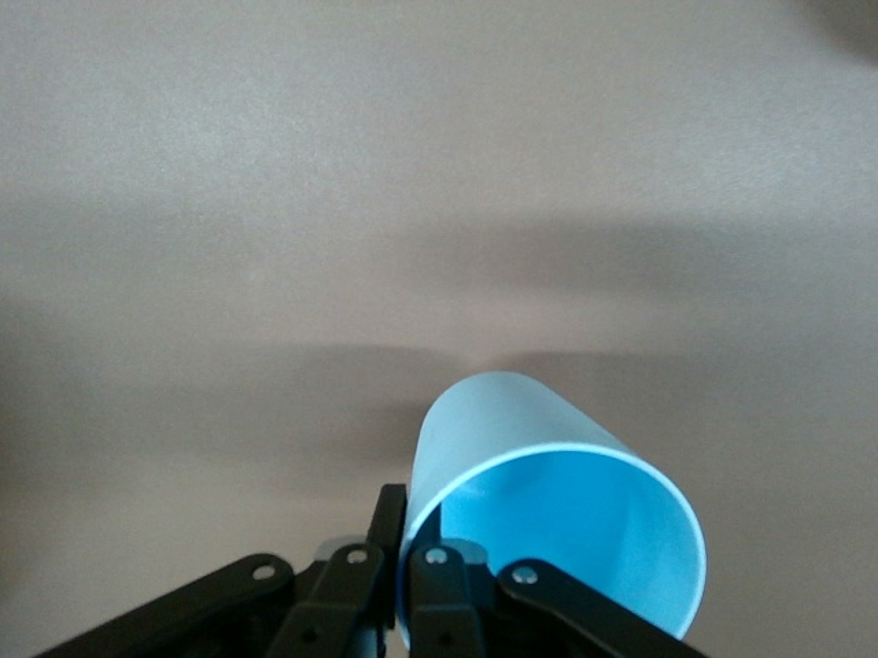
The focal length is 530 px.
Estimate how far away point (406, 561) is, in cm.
13.0
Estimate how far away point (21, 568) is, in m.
0.28
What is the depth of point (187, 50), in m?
0.21
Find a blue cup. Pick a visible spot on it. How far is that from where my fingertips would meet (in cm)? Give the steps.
Where the fingertips would meet: pixel (409, 535), depth ≈ 16.4 cm
Blue cup: pixel (528, 479), depth ≈ 21.9 cm
Forward = object depth − fingertip depth = 21.9 − 16.4 = 5.5 cm
Right of the fingertips ≈ 4.6 cm
Down from the fingertips ≈ -0.3 cm
Total distance = √(forward² + right² + down²) = √(5.5² + 4.6² + (-0.3)²) = 7.2 cm
